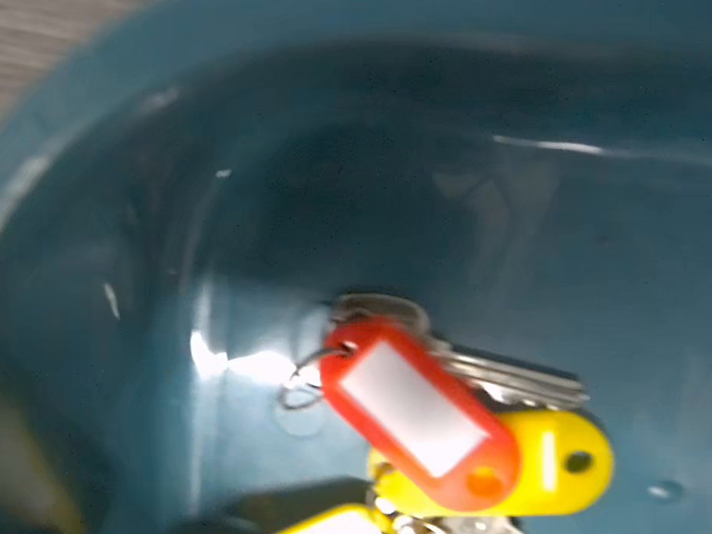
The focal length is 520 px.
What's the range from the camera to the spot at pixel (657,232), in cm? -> 10.7 cm
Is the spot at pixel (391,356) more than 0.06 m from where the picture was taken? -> yes
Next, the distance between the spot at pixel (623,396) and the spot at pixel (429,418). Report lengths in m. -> 0.039 m
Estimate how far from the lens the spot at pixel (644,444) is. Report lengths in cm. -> 12.3 cm
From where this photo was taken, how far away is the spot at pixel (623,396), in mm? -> 119 mm
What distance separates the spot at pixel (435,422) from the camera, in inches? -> 4.4 in
